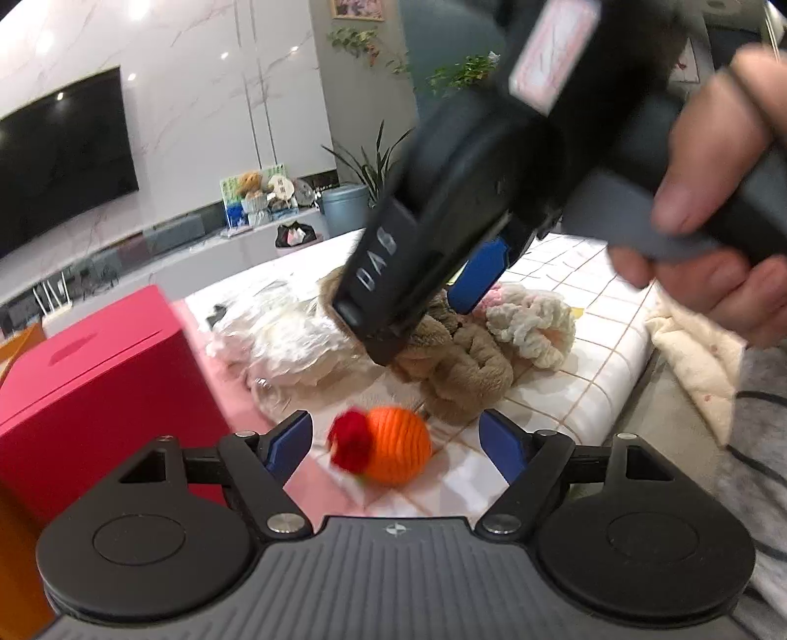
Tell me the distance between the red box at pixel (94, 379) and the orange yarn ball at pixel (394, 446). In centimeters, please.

13.4cm

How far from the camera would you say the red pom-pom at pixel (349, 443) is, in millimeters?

170mm

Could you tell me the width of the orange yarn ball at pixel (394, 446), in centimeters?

5.3cm

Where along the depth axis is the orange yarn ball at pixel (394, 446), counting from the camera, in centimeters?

17.0cm

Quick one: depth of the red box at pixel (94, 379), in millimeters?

99mm

